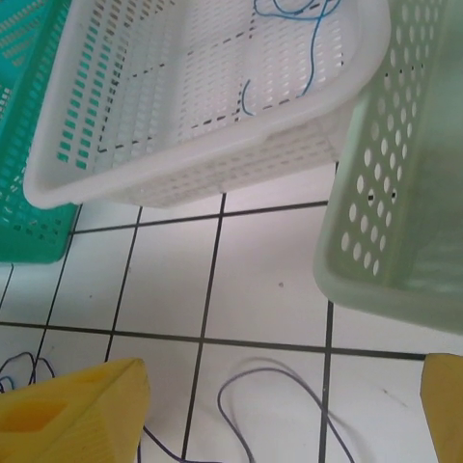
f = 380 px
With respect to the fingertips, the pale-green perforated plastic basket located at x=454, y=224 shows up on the right side of the frame.
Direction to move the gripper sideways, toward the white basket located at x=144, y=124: left.
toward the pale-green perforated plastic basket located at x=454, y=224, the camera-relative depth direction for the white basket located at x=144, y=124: closer
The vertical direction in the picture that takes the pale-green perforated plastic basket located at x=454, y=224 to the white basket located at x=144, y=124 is up.
